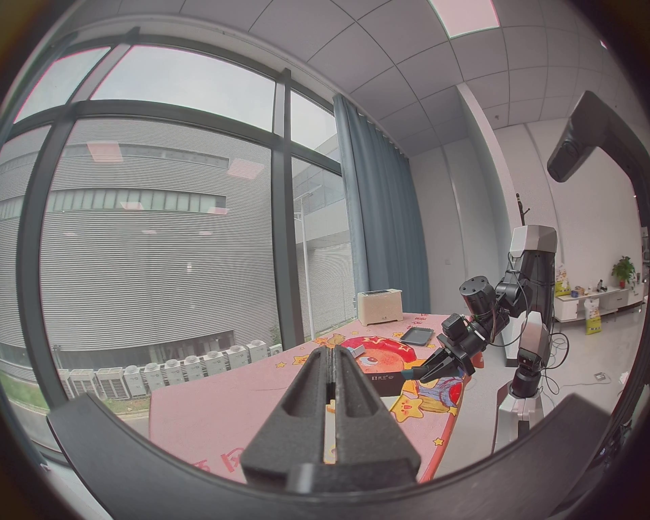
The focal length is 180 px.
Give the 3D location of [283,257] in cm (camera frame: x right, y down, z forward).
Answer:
(-24.8, -0.2, 104.5)

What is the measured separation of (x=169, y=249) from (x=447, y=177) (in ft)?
10.79

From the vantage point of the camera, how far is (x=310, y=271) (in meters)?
1.27

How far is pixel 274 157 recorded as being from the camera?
3.701 ft

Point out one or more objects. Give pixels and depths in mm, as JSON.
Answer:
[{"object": "dark flat tray", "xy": [416, 335], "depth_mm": 657}, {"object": "cream toaster", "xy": [380, 306], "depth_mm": 873}]

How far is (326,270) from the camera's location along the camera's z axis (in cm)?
137.3

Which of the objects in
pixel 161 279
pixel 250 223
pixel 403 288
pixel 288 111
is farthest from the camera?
pixel 403 288

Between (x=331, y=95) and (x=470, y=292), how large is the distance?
87.04 inches

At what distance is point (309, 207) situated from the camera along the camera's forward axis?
4.327 ft

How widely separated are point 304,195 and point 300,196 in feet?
0.14

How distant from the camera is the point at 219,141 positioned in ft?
2.89

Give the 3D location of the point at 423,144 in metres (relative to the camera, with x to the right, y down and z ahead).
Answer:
(1.548, -1.799, 2.276)

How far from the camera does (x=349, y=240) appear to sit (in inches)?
62.30

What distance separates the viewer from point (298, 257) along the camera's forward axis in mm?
1205

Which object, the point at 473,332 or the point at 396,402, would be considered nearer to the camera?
the point at 473,332

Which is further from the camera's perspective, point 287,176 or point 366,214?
point 366,214

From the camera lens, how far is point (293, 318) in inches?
39.42

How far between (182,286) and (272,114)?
4.650 ft
